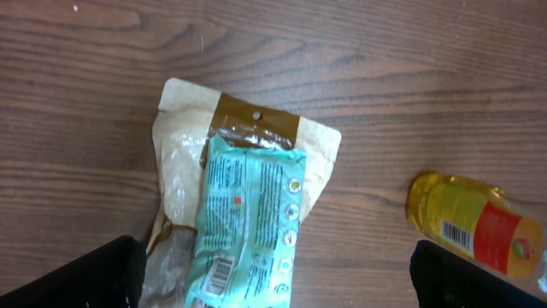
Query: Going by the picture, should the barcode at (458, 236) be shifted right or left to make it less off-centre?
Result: left
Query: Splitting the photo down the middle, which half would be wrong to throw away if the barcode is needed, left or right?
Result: right
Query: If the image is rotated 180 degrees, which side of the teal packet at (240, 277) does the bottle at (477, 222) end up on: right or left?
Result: left
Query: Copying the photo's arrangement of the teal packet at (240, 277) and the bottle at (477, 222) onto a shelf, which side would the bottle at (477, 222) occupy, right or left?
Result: right
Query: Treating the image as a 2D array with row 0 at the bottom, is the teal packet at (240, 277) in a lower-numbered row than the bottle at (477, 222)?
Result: yes
